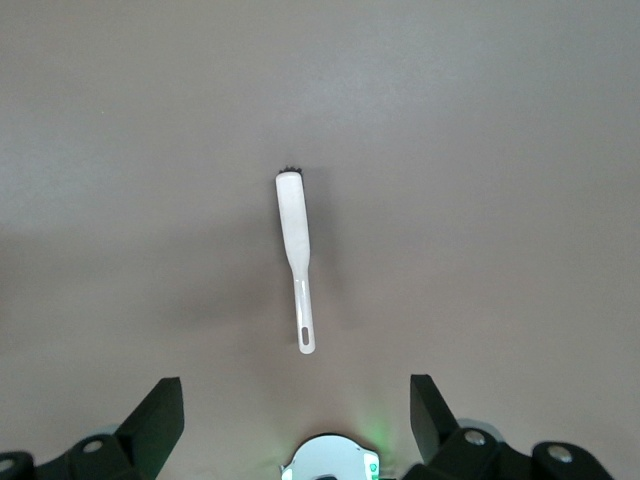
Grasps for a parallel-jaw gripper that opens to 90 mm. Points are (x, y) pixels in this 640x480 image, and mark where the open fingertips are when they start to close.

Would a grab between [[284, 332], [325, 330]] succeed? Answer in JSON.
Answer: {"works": false, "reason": "off_balance"}

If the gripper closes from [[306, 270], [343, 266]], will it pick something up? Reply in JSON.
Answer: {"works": false, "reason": "finger_hits_object"}

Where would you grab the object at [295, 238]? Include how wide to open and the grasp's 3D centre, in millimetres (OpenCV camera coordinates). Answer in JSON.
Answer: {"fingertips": [[283, 258], [316, 255]], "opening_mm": 54, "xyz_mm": [-37, 25, 635]}

